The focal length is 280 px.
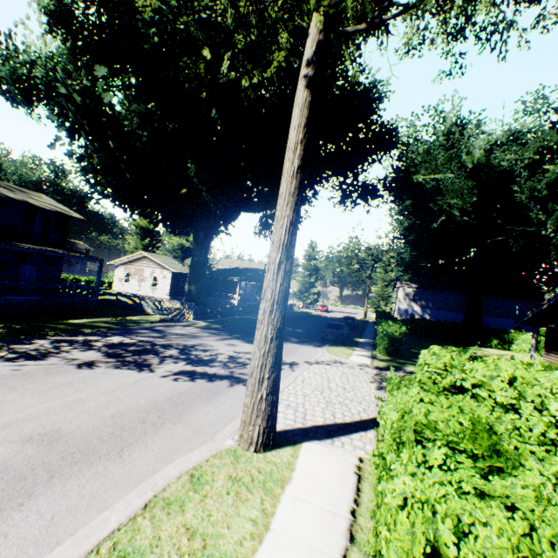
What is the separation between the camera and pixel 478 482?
2727 millimetres

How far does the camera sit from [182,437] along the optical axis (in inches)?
262

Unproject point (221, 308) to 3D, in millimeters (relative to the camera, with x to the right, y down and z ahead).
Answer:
(-6147, 3144, 30031)

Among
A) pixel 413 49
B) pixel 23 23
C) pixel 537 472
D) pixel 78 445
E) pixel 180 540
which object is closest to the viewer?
pixel 180 540

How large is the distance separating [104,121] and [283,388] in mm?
17696

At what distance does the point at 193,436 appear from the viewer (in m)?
6.76

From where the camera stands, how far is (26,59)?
17.5 meters

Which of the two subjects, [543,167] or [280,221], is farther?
[543,167]

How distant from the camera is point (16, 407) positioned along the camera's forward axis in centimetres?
710

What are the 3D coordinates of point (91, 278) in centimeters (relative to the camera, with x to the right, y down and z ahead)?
(-3274, -8, 4884)

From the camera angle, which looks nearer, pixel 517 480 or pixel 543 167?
pixel 517 480

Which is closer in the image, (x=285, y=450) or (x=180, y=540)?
(x=180, y=540)

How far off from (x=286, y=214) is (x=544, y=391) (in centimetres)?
591

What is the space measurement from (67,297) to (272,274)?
22.1m

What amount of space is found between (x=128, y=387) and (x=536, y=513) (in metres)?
9.95

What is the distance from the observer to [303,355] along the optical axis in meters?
16.9

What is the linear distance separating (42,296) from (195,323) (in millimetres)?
10846

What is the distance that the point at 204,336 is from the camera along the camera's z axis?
1898 cm

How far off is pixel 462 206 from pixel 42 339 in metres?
34.9

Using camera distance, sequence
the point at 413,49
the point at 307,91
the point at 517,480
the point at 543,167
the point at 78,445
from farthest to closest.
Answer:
the point at 543,167 → the point at 413,49 → the point at 307,91 → the point at 78,445 → the point at 517,480

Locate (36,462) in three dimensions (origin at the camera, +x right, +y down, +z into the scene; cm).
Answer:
(-459, 347, 527)

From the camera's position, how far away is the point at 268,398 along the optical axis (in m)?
6.39

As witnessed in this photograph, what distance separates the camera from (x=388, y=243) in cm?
5025
